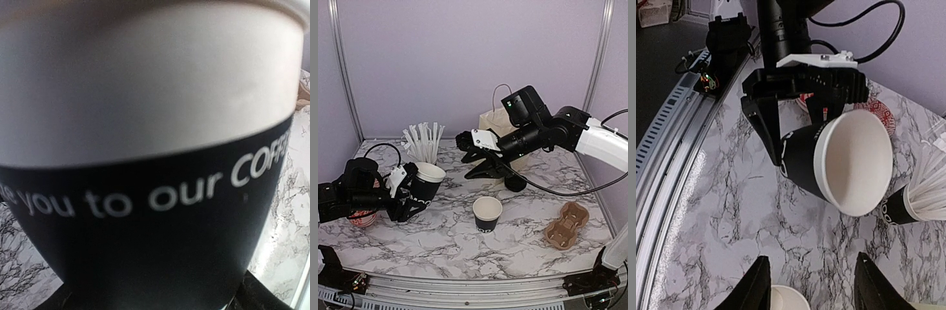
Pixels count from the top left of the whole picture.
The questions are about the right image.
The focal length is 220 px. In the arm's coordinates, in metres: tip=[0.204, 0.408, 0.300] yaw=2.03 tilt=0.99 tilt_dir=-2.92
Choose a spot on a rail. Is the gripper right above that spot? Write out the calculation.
Rail: at (657, 174)
Where the gripper would land: (753, 262)
Gap right in the image ≈ -0.193 m
Gap up in the image ≈ 0.132 m
Image right, in the arm's axes = (cos(yaw), sin(yaw)) = (cos(2.03), sin(2.03)) = (-0.443, 0.896)
Image up, in the arm's axes = (-sin(yaw), cos(yaw)) = (-0.896, -0.443)
Move = gap right × image right + gap up × image up = -0.193 × (-0.443, 0.896) + 0.132 × (-0.896, -0.443) = (-0.033, -0.231) m
Goal = tip + move = (0.204, 0.408) + (-0.033, -0.231) = (0.171, 0.177) m
Distance to move = √((-0.033)² + (-0.231)²) = 0.233 m
Lined up (within 0.02 m)? 0.233 ≥ 0.02, so no
